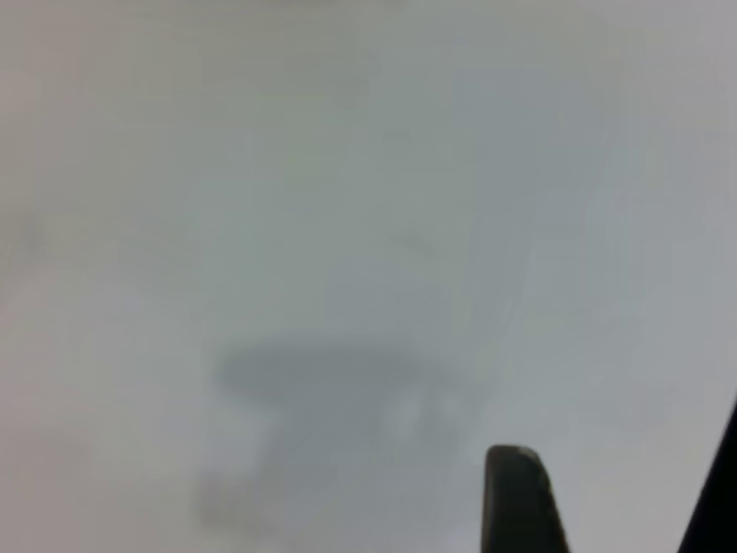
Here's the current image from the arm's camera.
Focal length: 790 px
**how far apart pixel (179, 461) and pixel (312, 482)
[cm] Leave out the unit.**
6.6

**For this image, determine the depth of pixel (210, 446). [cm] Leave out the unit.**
39.3

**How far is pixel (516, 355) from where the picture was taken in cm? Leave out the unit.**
43.2

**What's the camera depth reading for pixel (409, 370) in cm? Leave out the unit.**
41.8

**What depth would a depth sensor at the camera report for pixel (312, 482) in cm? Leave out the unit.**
40.3

